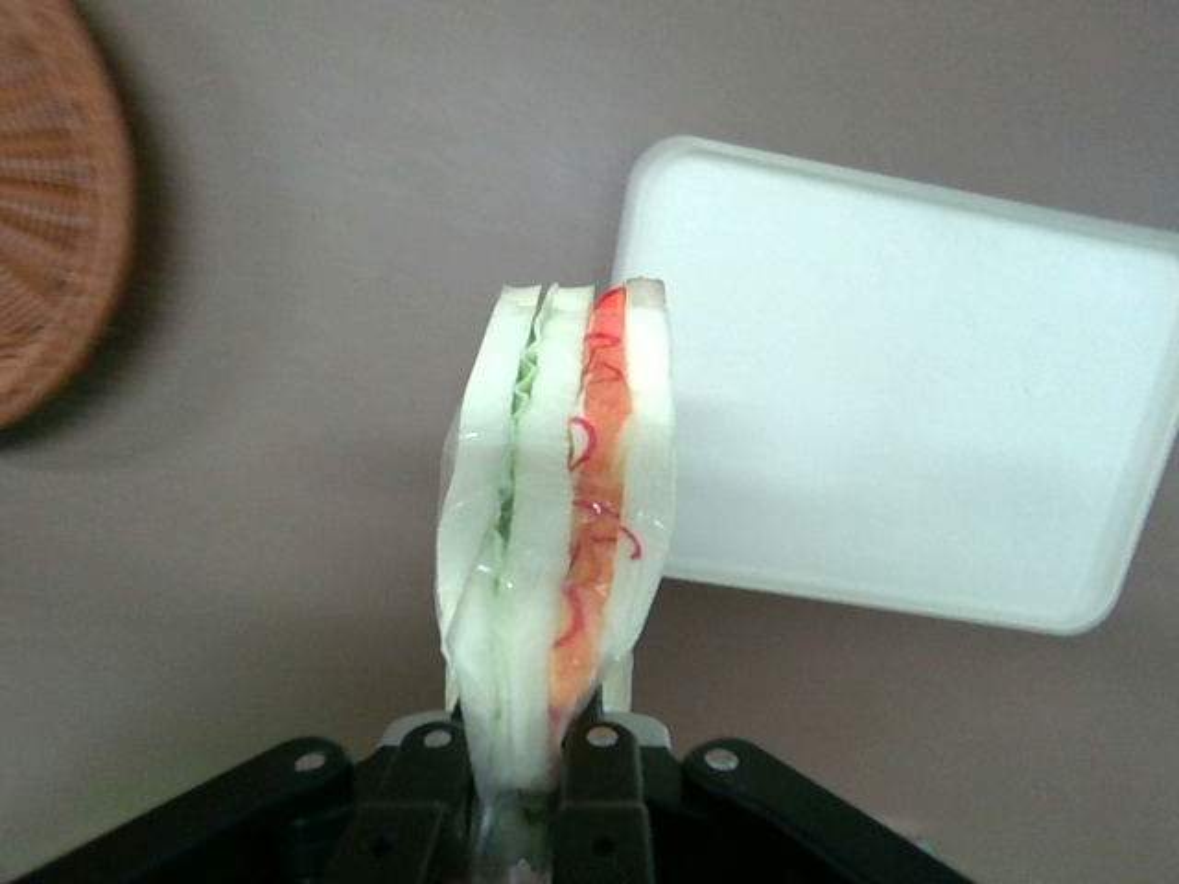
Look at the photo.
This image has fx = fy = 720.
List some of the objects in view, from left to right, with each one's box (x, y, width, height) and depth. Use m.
brown wicker basket: [0, 0, 133, 427], 0.390 m
white plastic tray: [615, 138, 564, 496], 0.455 m

